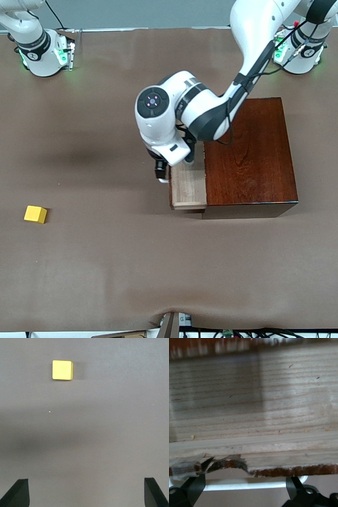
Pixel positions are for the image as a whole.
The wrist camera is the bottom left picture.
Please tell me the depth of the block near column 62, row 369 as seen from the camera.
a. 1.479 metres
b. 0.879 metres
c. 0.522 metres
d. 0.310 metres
c
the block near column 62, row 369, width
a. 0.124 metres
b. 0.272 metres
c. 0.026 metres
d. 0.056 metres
d
